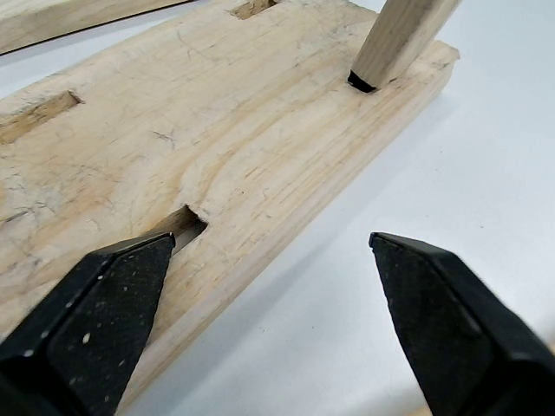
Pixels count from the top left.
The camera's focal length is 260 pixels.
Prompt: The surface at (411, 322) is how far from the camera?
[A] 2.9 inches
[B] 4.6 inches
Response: [A] 2.9 inches

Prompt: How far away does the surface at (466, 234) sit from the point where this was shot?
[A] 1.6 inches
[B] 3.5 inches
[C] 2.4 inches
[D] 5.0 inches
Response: [D] 5.0 inches

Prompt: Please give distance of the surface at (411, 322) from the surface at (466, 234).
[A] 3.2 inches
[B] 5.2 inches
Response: [A] 3.2 inches

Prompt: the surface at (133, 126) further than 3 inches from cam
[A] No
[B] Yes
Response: [B] Yes

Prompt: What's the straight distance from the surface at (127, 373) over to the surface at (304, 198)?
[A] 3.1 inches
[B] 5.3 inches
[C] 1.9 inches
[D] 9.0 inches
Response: [A] 3.1 inches

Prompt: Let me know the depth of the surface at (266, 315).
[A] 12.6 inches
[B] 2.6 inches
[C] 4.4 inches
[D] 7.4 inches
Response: [C] 4.4 inches

